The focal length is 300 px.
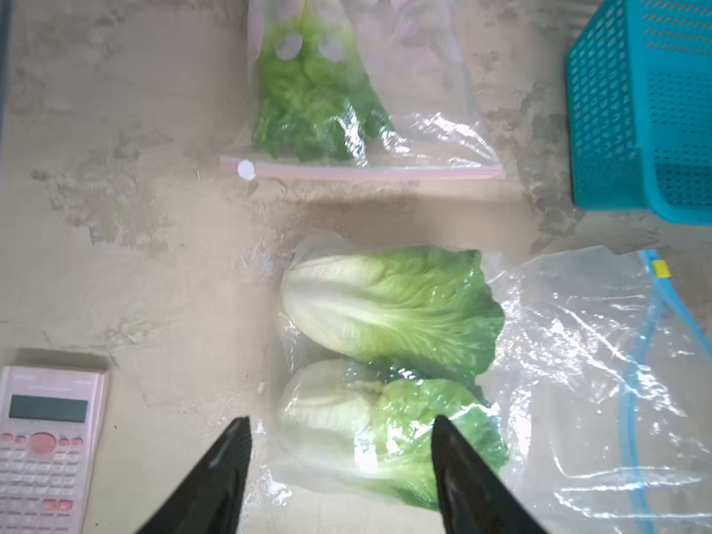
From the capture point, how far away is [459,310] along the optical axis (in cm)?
23.4

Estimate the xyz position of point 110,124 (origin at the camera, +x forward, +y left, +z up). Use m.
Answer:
(0.285, 0.247, 0.135)

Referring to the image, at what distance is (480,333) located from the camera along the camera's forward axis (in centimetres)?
23.0

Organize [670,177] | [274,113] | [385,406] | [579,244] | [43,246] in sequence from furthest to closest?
1. [670,177]
2. [579,244]
3. [43,246]
4. [274,113]
5. [385,406]

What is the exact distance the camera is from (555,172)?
0.373 m

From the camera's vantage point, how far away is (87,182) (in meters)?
0.279

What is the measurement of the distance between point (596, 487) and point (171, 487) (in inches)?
17.77

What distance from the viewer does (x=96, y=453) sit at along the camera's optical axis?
26.8 centimetres

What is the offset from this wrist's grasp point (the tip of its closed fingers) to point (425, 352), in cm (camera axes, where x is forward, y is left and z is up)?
(13.9, -5.8, -1.4)

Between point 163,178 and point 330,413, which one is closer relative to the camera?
point 330,413

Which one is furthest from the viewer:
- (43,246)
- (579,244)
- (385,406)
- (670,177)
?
(670,177)

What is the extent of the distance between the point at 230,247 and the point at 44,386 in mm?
191

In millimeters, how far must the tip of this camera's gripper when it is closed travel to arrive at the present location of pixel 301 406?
156

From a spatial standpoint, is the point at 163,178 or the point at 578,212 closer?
the point at 163,178

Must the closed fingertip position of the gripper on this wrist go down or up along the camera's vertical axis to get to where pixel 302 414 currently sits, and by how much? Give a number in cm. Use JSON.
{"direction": "down", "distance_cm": 6.0}

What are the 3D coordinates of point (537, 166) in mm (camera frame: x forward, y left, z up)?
(369, -218, 114)

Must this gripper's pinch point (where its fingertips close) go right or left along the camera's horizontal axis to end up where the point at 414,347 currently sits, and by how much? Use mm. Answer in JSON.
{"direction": "right", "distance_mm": 50}

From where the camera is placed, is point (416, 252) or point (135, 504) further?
point (135, 504)

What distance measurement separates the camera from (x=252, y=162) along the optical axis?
26.9 cm

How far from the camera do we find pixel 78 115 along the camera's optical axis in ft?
0.921

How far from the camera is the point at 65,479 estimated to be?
254 millimetres

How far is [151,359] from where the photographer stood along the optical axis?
0.281 m

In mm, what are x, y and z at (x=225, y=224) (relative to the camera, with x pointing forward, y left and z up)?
(300, 135, 41)

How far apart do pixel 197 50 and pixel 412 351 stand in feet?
1.164

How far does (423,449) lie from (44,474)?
0.324 meters

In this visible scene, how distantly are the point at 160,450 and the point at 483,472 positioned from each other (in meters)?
0.319

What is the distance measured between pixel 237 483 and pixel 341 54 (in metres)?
0.275
